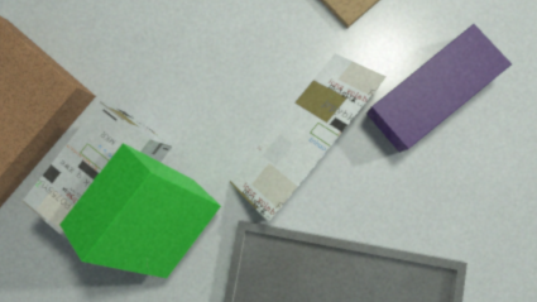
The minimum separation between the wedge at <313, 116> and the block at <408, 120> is 0.005 m.
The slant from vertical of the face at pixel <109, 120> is 89 deg.
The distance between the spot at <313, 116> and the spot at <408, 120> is 0.068 m.
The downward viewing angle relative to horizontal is 83 deg.
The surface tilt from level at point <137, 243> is 60 deg.
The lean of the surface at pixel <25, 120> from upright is 90 deg.
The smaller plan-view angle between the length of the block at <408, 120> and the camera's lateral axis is 39 deg.
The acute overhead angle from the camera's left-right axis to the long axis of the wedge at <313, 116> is 50 deg.
